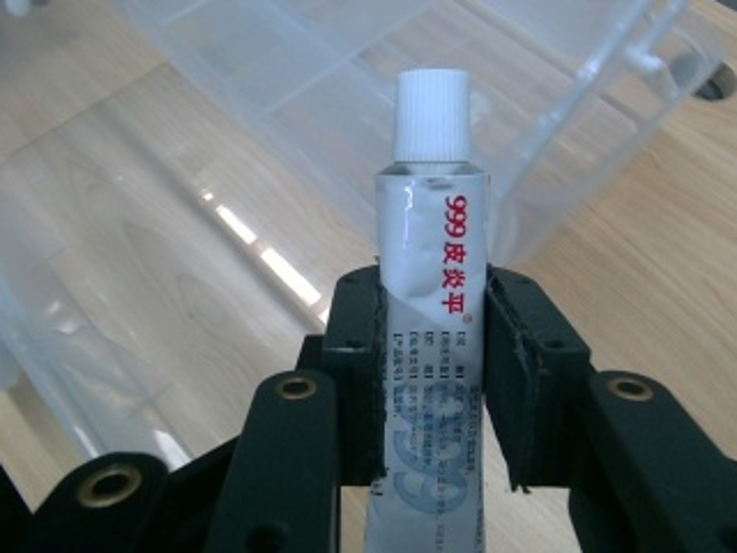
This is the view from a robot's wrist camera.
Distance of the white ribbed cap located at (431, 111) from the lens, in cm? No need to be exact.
roughly 9 centimetres
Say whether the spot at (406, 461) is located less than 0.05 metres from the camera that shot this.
no
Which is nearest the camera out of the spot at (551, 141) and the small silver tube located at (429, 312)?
the small silver tube located at (429, 312)
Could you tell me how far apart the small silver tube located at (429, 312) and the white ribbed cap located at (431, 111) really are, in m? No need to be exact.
roughly 0.04 metres
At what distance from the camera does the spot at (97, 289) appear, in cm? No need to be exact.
roughly 31 centimetres
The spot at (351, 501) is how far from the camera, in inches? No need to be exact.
roughly 10 inches
